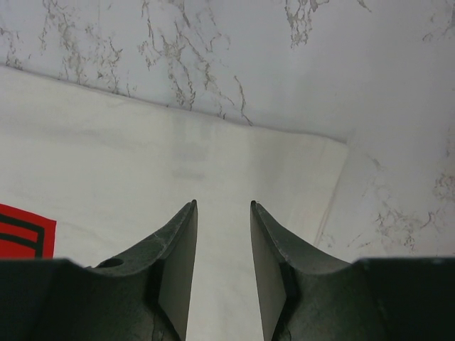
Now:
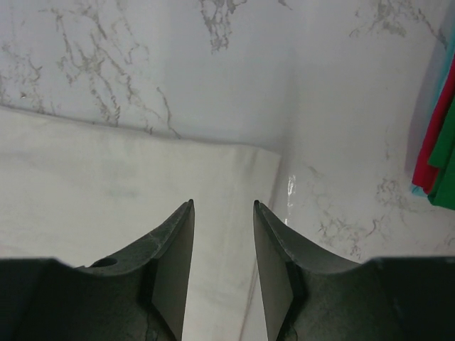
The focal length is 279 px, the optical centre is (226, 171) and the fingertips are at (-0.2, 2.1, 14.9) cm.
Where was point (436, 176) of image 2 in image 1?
out of view
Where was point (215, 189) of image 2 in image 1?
[282, 176]
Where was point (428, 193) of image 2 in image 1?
out of view
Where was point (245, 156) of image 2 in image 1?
[313, 145]
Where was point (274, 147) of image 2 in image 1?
[342, 138]
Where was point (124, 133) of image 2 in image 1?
[197, 117]
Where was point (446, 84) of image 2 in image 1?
out of view
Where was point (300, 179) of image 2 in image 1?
[363, 170]
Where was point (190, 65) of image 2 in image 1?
[269, 57]
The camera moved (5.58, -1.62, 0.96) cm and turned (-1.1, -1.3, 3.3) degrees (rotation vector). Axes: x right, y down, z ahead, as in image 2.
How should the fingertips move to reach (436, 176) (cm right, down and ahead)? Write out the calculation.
In image 1: out of view, so can't triangulate
Depth ≈ 16.1 cm
Right of the camera ≈ 12.3 cm
Down from the camera ≈ 0.3 cm
Offset = (right, down, depth) − fingertips = (12.3, 0.3, 16.1) − (-0.2, 2.1, 14.9) = (12.5, -1.8, 1.2) cm
Would closing now pinch that exact spot? no
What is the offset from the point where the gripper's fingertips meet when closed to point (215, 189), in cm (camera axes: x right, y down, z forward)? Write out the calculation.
In image 1: (282, 176)
Lens distortion: small
Corrected for the turn = (282, 176) rotated by (1.1, 1.3, -3.3) degrees = (289, 167)
Shift in x = 289 − 215 = 74 px
Pixels from centre = 289 − 226 = 63 px
Depth = (focal length × move right − pixels from centre × move ahead) ÷ shift = (279 × 5.58 − 63 × 0.96) ÷ 74 = (1556.82 − 60.48) ÷ 74 = 1496.34 ÷ 74 = 20.2 cm
Right of the camera = (x − centre x) × depth ÷ focal length = (215 − 226) × 20.2 ÷ 279 = -0.8 cm
Down from the camera = (y − centre y) × depth ÷ focal length = (189 − 171) × 20.2 ÷ 279 = 1.3 cm
Offset = (right, down, depth) − fingertips = (-0.8, 1.3, 20.2) − (-0.2, 2.1, 14.9) = (-0.6, -0.8, 5.3) cm
Would closing now pinch that exact spot? no
